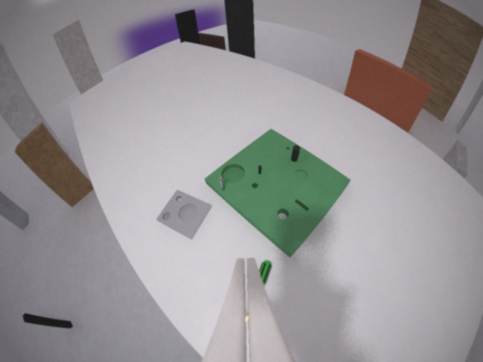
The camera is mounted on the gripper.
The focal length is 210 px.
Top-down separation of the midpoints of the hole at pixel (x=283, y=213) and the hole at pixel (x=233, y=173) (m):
0.128
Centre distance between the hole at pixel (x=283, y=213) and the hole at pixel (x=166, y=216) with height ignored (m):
0.215
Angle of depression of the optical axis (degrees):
55
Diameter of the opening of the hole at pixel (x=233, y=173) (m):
0.047
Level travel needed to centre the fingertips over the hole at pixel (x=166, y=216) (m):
0.212
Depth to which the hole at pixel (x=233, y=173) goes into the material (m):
0.011
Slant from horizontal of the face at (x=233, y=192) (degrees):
0
